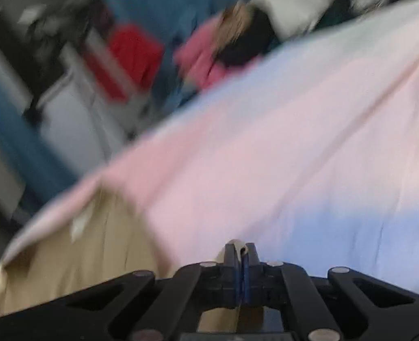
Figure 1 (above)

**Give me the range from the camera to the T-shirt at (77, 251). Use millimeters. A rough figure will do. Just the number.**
338

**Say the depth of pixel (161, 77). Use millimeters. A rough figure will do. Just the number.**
1233

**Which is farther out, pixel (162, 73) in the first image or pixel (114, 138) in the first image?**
pixel (114, 138) in the first image

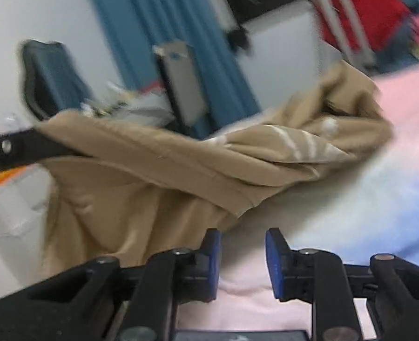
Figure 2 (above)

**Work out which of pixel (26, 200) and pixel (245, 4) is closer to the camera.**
pixel (26, 200)

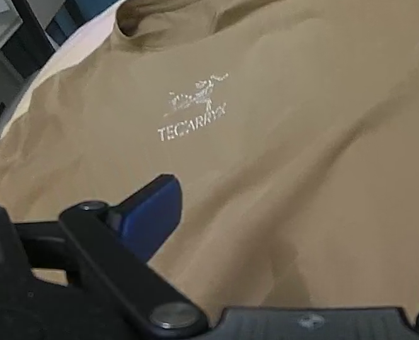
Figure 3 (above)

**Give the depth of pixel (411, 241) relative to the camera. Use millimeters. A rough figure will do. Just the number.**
194

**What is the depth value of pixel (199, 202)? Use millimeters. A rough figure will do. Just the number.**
281

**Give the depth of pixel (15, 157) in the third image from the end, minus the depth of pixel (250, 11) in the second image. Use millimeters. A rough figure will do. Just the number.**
-308

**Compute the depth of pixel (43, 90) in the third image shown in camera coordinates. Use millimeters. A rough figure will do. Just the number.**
531

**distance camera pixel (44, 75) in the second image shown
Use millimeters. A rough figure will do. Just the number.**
1551

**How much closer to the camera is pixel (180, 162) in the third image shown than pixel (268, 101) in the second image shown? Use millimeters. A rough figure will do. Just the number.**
1477

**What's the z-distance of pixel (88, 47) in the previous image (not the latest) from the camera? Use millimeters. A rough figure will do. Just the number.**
1854

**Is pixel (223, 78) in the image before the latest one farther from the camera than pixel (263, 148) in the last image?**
yes

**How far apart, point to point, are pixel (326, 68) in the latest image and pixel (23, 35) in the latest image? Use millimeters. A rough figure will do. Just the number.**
1870

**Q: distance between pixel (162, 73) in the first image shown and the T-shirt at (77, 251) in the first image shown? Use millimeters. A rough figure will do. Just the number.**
1024

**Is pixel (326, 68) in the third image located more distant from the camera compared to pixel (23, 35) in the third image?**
no

